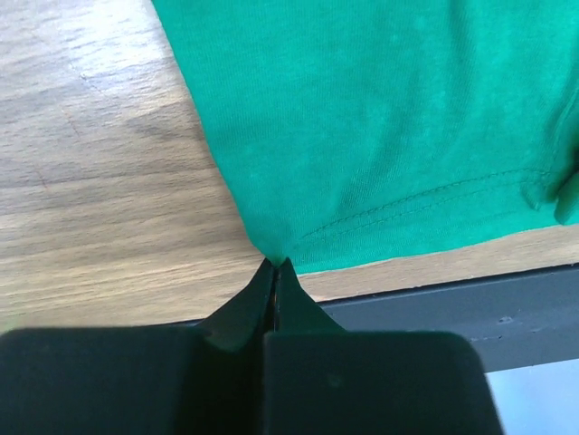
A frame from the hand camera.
### Is the spot at pixel (390, 83) out past 20 centimetres from the camera?
No

### How far from the spot at pixel (117, 305) is the spot at pixel (545, 315)? No need to be exact. Don't use digits.
Twenty-six centimetres

### distance camera the spot at pixel (267, 231)
No need to be exact. Don't use digits.
Fourteen centimetres

### Kindly provide the distance between the spot at pixel (267, 231) and the spot at pixel (33, 101). No need to be exact. Don't use digits.
Nine centimetres

### Work out how far the spot at pixel (140, 33) is from the camera's viewpoint. No need to be exact. Don't use digits.
Nine centimetres

